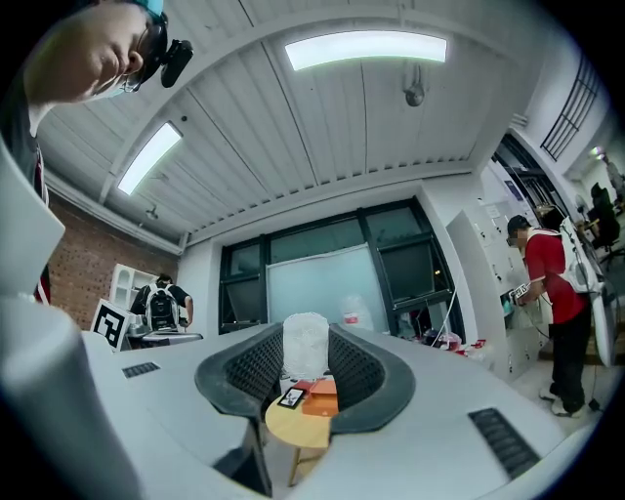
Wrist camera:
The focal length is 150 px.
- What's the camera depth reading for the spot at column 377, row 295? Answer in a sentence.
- The spot at column 377, row 295 sits 5.9 feet from the camera.
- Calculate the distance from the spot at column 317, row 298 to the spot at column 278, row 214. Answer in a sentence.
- The spot at column 317, row 298 and the spot at column 278, row 214 sit about 4.5 feet from each other.
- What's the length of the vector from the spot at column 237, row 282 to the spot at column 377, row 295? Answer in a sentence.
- The segment joining the spot at column 237, row 282 and the spot at column 377, row 295 has a length of 7.2 feet.
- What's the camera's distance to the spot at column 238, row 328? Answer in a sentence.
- The depth of the spot at column 238, row 328 is 6.6 feet.
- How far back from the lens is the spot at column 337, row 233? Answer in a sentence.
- By my estimate, the spot at column 337, row 233 is 7.6 feet from the camera.
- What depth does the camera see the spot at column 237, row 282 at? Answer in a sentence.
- Seen from the camera, the spot at column 237, row 282 lies at a depth of 7.8 feet.
